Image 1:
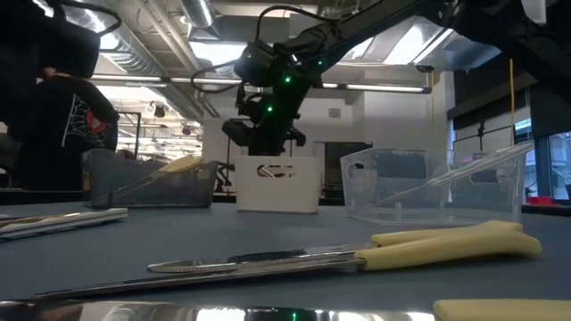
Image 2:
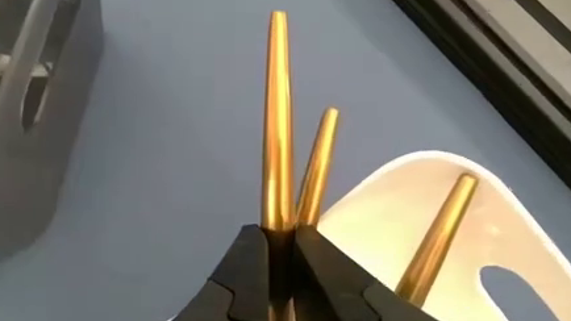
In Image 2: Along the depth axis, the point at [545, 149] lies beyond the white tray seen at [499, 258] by 10.1cm.
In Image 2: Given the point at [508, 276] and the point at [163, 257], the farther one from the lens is the point at [508, 276].
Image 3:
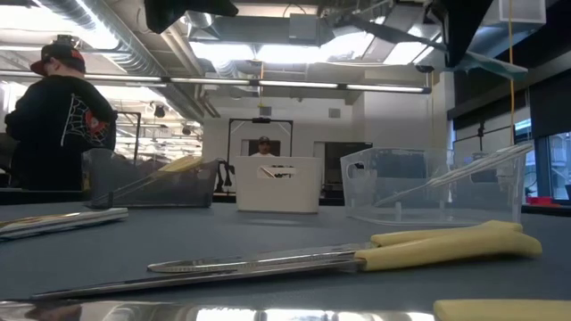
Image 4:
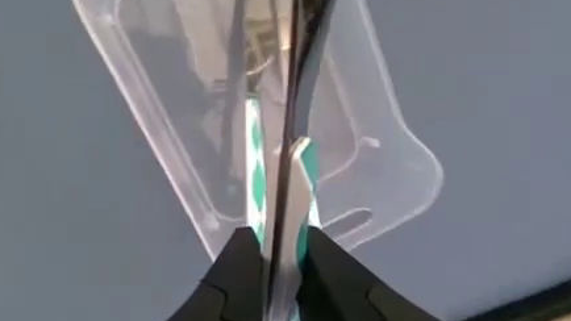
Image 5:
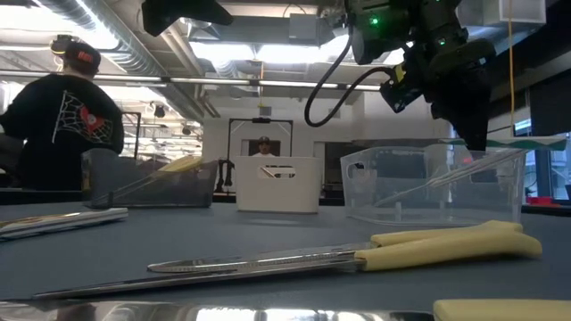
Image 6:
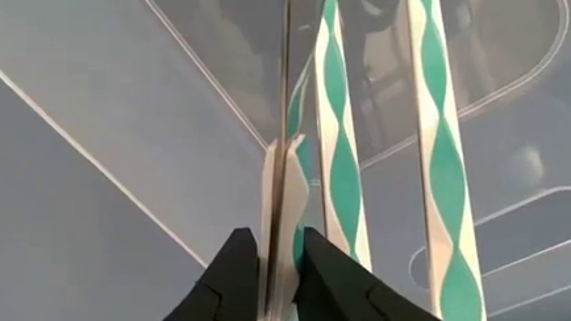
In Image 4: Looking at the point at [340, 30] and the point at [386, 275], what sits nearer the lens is the point at [340, 30].
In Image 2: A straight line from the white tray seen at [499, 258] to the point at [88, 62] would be 17.6cm long.
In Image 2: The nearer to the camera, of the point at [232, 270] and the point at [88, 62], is the point at [232, 270].
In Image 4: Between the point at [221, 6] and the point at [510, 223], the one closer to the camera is the point at [221, 6].
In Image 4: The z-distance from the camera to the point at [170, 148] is 28.3cm.
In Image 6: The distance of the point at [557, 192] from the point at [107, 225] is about 21.1cm.
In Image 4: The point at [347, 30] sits 30.4cm from the camera.
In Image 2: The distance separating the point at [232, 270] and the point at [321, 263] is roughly 1.8cm.
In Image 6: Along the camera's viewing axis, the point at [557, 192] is 20.7cm out.
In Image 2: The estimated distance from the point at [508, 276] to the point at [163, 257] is 15.1cm.
